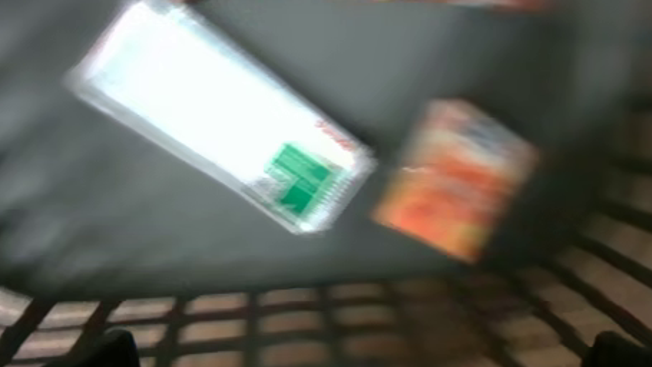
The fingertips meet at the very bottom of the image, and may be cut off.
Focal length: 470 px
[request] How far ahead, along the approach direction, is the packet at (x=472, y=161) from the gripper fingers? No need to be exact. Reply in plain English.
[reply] The remaining forward travel before the fingers are even with the packet at (x=472, y=161) is 15 centimeters.
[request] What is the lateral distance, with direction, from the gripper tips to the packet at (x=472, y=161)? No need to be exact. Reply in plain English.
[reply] The left-right offset of the packet at (x=472, y=161) with respect to the end effector is 6 centimeters right.
